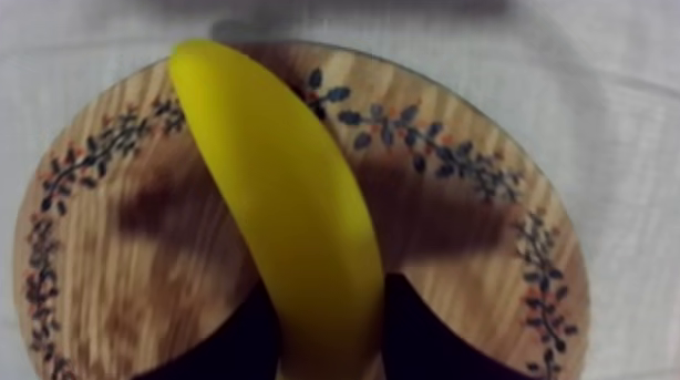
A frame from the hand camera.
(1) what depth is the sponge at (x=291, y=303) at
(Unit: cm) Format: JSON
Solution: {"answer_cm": null}
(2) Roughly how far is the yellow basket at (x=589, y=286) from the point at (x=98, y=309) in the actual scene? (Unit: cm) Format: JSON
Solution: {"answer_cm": null}
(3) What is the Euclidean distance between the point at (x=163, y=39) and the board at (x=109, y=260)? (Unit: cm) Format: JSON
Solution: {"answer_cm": 10.5}
